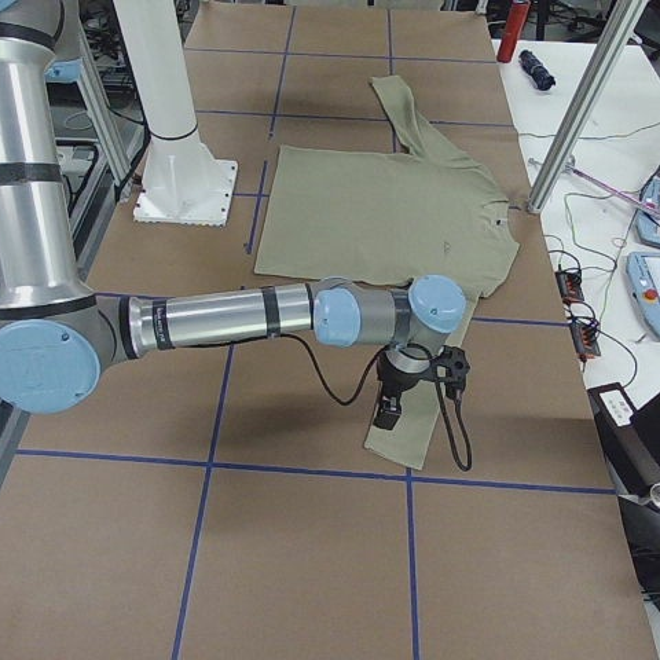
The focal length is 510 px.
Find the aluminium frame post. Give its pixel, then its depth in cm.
(535, 195), 138.1 cm
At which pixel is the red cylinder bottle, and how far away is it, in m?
(514, 22), 1.979 m
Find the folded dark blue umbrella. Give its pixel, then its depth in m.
(542, 77), 1.970 m
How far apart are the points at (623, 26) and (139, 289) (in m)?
1.20
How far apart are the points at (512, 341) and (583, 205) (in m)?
0.72
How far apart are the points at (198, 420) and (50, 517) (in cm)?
32.5
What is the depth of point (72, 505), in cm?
97.8
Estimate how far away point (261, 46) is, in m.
1.97
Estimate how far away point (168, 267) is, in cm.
132.2
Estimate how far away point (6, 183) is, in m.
0.55
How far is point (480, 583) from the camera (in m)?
0.90
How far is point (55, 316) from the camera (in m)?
0.58
